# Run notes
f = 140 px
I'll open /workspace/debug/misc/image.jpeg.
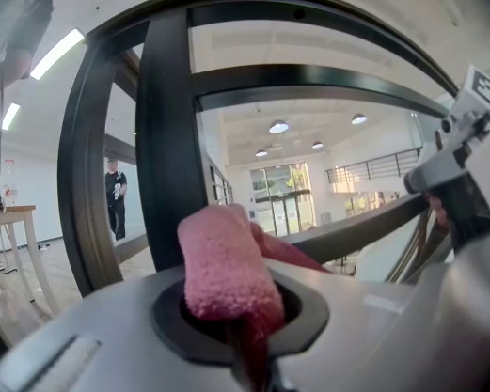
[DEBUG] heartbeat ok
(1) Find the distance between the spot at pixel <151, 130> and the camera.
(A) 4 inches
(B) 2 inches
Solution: (A)
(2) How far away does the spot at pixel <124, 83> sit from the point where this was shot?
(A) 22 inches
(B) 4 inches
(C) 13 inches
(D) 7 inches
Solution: (D)
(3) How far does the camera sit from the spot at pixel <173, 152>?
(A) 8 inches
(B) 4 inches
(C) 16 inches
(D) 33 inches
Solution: (B)
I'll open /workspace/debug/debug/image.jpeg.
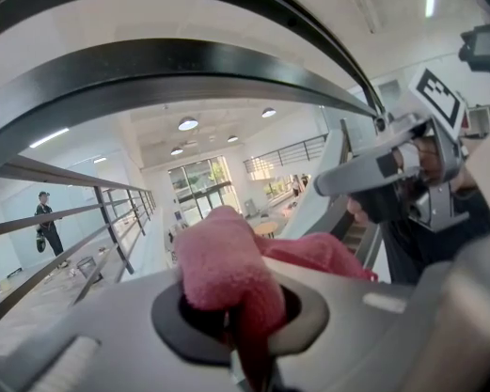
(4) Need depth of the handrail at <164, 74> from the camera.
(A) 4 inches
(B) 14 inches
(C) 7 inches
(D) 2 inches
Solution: (D)
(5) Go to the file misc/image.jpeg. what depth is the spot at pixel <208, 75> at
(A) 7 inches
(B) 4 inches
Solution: (B)
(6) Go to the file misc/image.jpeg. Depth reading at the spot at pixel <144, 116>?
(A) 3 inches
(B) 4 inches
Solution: (B)
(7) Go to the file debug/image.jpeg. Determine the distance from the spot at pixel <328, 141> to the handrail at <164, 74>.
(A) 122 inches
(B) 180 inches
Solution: (B)
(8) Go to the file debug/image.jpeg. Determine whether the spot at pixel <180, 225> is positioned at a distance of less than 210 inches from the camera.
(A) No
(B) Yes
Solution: (A)
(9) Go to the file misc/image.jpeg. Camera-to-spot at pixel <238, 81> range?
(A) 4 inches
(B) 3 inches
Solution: (A)
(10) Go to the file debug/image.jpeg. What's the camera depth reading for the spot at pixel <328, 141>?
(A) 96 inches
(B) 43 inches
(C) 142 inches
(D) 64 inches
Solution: (C)
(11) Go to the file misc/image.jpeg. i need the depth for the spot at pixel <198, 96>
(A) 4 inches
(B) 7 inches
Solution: (A)
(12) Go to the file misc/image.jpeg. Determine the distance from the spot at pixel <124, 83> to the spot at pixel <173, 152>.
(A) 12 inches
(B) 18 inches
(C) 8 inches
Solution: (A)
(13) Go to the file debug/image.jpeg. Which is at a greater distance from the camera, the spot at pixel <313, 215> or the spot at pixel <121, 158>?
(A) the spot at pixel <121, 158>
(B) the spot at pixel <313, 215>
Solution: (A)
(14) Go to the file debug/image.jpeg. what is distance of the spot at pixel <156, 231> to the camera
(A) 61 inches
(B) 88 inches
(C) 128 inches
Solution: (B)
